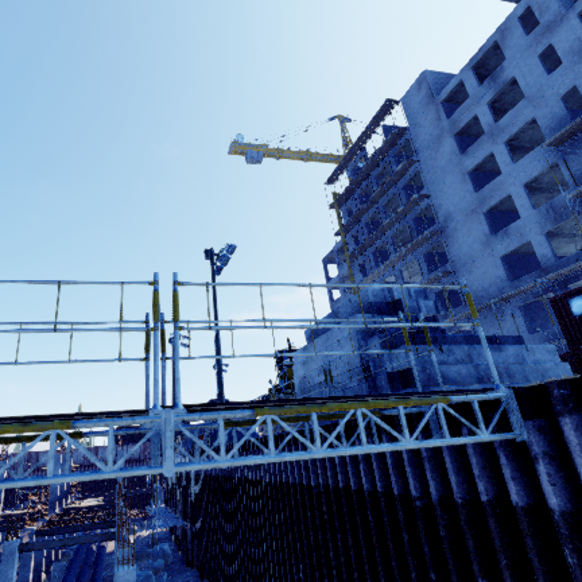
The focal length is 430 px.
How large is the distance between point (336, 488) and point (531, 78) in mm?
34273

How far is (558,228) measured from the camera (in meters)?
33.4

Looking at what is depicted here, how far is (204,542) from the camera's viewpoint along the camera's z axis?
76.6 ft

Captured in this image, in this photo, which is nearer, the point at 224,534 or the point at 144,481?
the point at 224,534

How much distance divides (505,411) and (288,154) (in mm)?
75140

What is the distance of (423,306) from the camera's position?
442 inches

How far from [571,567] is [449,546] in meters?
1.91

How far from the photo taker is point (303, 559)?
38.0 ft

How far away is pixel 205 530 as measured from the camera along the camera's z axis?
23.1 m

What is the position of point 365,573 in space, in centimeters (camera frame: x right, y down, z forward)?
(130, 525, 902)

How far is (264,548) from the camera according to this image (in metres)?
14.2

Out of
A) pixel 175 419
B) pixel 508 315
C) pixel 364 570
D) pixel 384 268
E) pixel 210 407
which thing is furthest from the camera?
pixel 384 268

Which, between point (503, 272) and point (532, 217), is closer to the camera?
point (532, 217)

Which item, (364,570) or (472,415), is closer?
(472,415)

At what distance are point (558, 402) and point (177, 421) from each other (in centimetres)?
400

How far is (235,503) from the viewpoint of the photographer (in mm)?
17552

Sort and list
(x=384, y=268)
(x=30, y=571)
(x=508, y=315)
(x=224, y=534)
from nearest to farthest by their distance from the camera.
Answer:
(x=224, y=534) < (x=30, y=571) < (x=508, y=315) < (x=384, y=268)

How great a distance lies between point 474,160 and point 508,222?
5.90 metres

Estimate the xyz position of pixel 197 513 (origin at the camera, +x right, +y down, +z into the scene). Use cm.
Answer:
(-553, 1245, 2538)

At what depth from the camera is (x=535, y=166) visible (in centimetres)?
3272

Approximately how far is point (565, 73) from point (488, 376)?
3050cm

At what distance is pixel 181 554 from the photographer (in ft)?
102

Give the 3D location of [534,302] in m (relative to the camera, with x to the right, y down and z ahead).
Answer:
(18.15, 0.54, 35.96)
